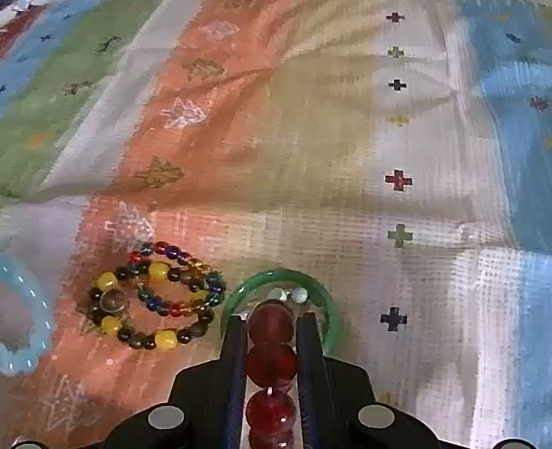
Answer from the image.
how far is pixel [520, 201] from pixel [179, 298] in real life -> 25.6 centimeters.
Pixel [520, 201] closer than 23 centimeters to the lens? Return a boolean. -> False
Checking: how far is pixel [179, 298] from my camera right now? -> 29.8 centimeters.
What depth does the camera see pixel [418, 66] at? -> 40.6 centimeters.
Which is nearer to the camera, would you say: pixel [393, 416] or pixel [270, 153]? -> Pixel [393, 416].
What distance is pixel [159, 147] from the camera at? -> 37.9 centimeters.
